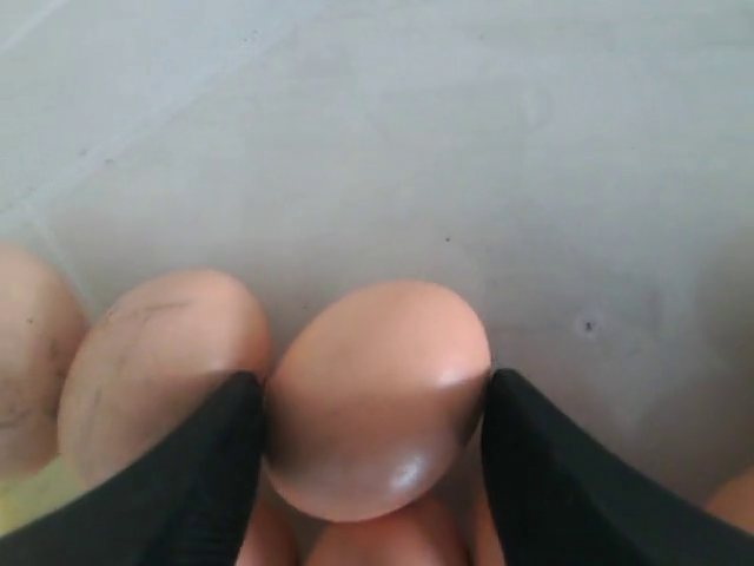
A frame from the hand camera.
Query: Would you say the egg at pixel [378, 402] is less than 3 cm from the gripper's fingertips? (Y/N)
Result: Y
